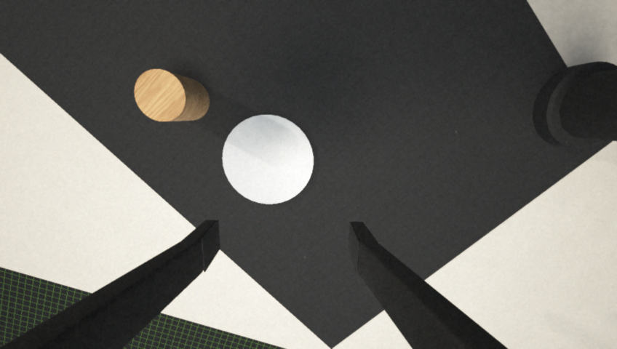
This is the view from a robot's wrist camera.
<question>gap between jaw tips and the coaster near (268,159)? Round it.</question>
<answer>7 inches</answer>
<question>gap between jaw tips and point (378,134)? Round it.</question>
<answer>8 inches</answer>
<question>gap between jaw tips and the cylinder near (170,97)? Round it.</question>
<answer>7 inches</answer>
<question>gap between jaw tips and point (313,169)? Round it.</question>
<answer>7 inches</answer>
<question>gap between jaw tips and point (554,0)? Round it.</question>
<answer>14 inches</answer>
